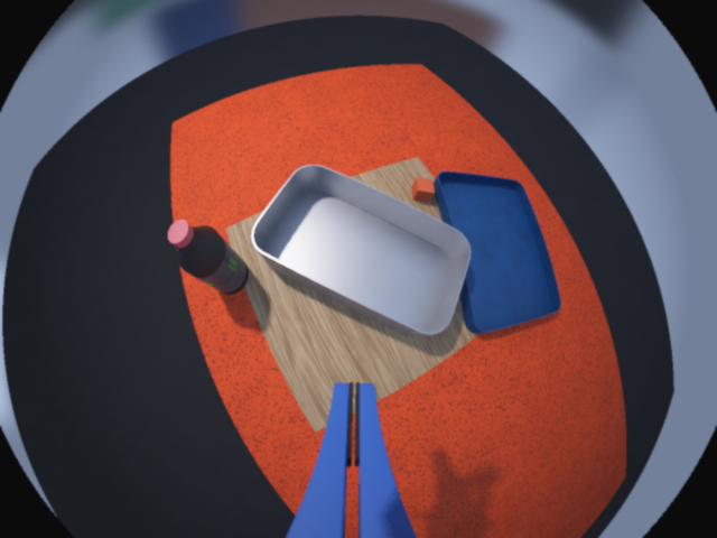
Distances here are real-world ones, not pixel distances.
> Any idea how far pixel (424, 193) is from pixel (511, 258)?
24.1 cm
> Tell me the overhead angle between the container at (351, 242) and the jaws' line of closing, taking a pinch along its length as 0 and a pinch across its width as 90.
25 deg
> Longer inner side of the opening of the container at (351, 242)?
31.8 cm
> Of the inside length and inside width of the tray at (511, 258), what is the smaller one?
25.7 cm
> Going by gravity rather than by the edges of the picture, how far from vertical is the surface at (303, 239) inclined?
90 deg
